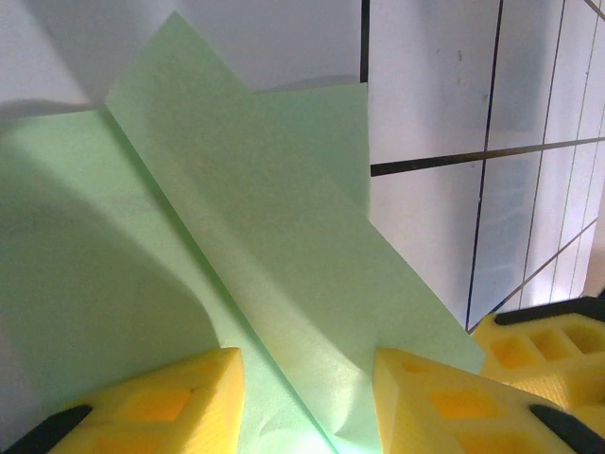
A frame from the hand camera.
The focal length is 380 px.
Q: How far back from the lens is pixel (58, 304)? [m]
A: Around 0.065 meters.
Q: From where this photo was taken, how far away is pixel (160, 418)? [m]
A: Approximately 0.064 meters.
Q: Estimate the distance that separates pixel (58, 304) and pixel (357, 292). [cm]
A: The distance is about 6.3 centimeters.
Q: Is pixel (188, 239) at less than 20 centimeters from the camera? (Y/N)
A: Y
